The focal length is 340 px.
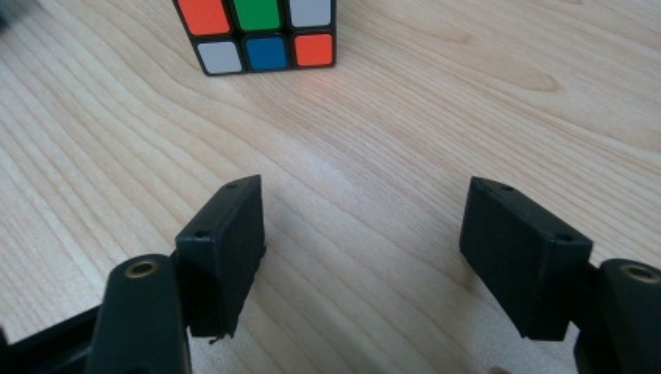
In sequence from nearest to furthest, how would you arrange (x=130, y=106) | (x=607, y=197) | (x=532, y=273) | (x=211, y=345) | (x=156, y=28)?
(x=532, y=273) < (x=211, y=345) < (x=607, y=197) < (x=130, y=106) < (x=156, y=28)

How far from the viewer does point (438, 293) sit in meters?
0.098

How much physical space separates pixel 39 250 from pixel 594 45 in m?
0.229

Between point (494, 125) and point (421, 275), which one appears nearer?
point (421, 275)

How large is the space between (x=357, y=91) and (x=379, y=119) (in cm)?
1.7

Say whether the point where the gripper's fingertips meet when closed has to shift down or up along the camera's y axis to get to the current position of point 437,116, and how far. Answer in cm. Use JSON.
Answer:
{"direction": "up", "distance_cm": 3.4}

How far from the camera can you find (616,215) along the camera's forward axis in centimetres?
11.0

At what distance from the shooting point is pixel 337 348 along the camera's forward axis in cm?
9.1

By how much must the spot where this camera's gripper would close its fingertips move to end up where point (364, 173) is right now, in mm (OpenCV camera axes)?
(3, -11, 6)

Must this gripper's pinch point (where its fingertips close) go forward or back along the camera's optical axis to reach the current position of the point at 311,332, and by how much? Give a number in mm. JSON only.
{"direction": "back", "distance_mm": 20}

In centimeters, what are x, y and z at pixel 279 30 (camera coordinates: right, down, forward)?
(-1.9, -5.9, 12.7)

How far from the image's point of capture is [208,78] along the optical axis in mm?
142

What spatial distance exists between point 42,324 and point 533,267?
125 millimetres

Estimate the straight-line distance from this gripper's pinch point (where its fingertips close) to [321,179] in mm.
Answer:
15

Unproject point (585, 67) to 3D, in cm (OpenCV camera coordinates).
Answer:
(10.9, -5.1, 14.4)

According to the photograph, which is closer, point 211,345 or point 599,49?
point 211,345

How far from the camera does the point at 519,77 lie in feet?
0.463

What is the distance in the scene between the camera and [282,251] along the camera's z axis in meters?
0.104

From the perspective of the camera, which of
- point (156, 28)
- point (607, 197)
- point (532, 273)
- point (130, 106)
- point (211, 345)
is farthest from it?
point (156, 28)

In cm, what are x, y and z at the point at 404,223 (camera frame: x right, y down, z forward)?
(2.4, 1.2, 10.9)

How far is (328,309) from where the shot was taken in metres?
0.096

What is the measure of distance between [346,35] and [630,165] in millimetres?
122

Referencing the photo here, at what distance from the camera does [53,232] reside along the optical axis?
0.108 meters

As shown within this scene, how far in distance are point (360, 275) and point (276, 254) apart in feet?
0.086

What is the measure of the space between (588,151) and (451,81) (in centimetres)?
5.6

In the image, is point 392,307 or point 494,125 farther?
point 494,125

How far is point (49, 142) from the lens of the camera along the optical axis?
0.412 feet
